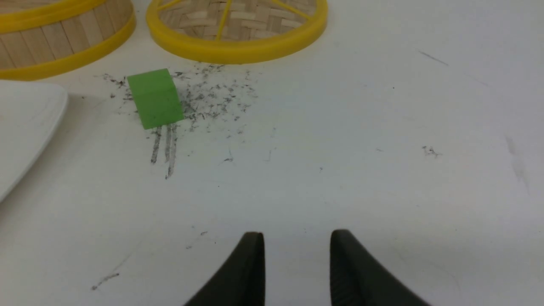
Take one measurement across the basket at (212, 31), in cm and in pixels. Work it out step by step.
True size ≈ 16.4 cm
Opposite edges: (150, 31), (322, 31)
Apparent size = 322 - 150 = 172 px
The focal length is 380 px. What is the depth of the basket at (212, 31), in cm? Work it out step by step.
Distance = focal length * true size / apparent size = 380 * 16.4 / 172 = 36.2 cm
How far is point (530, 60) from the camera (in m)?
0.338
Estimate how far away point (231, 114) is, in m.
0.304
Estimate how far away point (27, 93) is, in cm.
30.9
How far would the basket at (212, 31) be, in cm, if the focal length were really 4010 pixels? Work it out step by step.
Distance = focal length * true size / apparent size = 4010 * 16.4 / 172 = 382.3 cm
